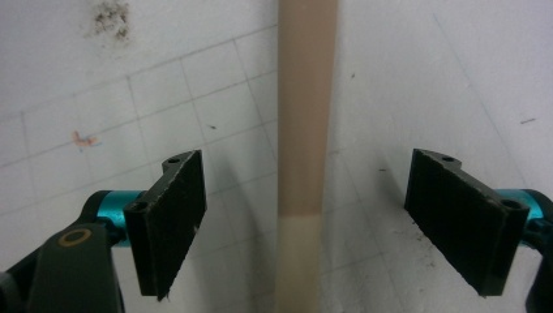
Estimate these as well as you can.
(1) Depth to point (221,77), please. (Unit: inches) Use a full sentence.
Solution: In camera coordinates, point (221,77) has a depth of 4.5 in.
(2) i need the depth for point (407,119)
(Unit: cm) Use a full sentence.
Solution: The camera is separated from point (407,119) by 10.4 cm.
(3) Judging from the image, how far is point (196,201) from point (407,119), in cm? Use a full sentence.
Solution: The vector from point (196,201) to point (407,119) has a length of 7.9 cm.
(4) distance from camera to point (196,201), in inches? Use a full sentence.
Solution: The distance from the camera to point (196,201) is 3.3 in.
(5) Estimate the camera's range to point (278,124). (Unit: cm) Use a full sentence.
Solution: In this image, the depth of point (278,124) is roughly 10.4 cm.
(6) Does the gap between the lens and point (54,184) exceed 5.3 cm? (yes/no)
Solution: yes
